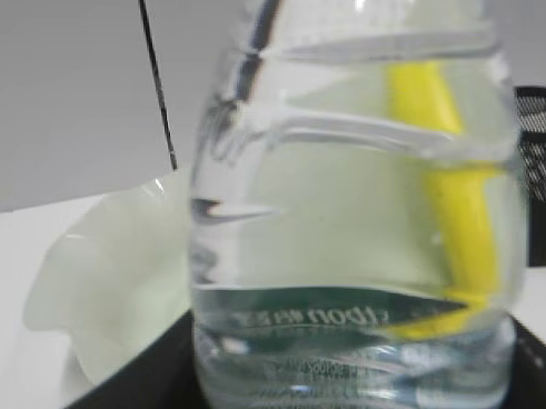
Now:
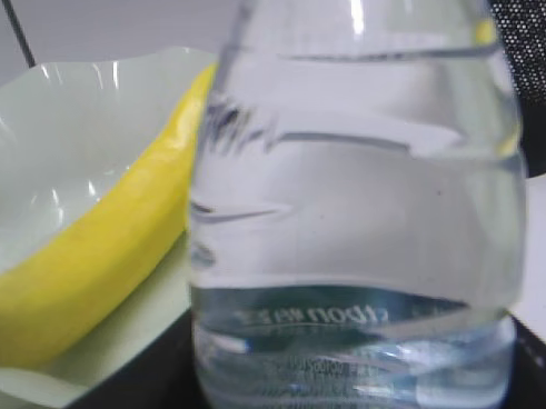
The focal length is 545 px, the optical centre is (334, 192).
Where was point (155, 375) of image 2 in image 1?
on the gripper
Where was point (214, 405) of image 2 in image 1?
on the gripper
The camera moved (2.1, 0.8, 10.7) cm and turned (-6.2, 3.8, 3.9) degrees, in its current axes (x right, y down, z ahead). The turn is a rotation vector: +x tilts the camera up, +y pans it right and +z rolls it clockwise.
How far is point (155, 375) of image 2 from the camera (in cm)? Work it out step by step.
In image 1: it moves with the camera, so can't triangulate
Depth by eye ≈ 8.6 cm
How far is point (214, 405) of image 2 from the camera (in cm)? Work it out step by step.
In image 1: it moves with the camera, so can't triangulate
Depth by eye ≈ 8.7 cm
